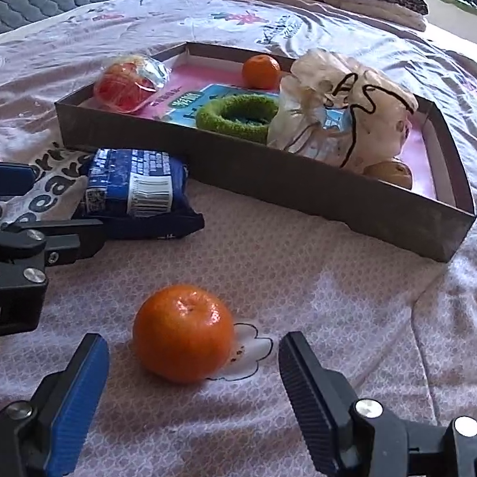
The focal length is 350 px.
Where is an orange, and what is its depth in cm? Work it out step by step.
Position in the image: (182, 328)
Edges: (138, 312), (230, 355)
Apparent size = √((230 − 138)² + (355 − 312)²) = 102 px
Real size ≈ 3.8 cm
Depth = focal length × real size / apparent size = 350 × 3.8 / 102 = 13.0 cm
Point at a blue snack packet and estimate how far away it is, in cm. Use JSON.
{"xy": [134, 190], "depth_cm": 17.1}
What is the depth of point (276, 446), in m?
0.115
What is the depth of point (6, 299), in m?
0.091
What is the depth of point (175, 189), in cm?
17.6
